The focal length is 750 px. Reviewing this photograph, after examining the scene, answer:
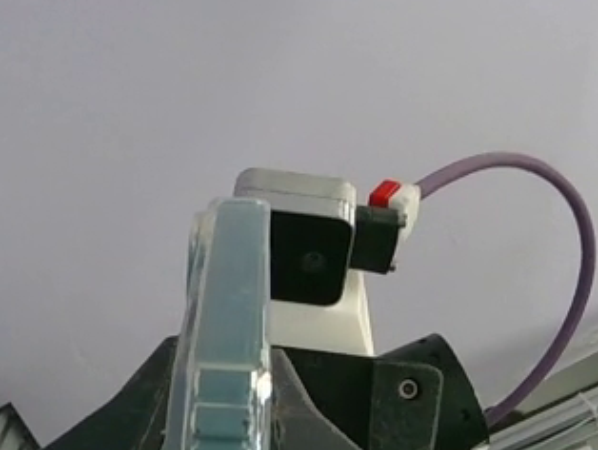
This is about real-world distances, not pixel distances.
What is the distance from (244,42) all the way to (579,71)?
37.7 cm

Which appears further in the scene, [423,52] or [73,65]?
[423,52]

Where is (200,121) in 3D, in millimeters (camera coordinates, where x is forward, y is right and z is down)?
(785, -103, -107)

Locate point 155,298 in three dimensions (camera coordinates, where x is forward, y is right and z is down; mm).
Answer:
(823, -160, 82)

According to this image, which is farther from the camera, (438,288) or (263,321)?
(438,288)

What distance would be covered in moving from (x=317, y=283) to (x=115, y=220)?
1.828ft

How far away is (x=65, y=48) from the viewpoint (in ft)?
2.412

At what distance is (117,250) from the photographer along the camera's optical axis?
799 millimetres

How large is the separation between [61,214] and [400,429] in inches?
23.97

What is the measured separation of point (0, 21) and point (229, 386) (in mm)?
719

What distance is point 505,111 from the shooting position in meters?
0.855

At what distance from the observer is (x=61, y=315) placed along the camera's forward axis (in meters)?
0.803

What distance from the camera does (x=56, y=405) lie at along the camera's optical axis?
828 millimetres

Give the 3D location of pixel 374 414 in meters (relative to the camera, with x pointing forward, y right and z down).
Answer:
(0.243, 0.024, 0.062)

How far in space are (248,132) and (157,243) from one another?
0.154 m

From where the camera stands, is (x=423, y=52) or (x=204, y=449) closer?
(x=204, y=449)

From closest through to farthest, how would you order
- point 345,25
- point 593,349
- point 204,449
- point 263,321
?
point 204,449
point 263,321
point 345,25
point 593,349

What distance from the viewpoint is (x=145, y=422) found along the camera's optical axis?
0.098 meters

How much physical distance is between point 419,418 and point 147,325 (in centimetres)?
62.3

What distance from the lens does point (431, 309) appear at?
0.902m

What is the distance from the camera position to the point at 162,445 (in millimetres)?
90

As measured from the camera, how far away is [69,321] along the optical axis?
0.807m

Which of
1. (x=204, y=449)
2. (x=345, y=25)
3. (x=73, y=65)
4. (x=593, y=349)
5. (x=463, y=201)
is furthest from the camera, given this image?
(x=593, y=349)
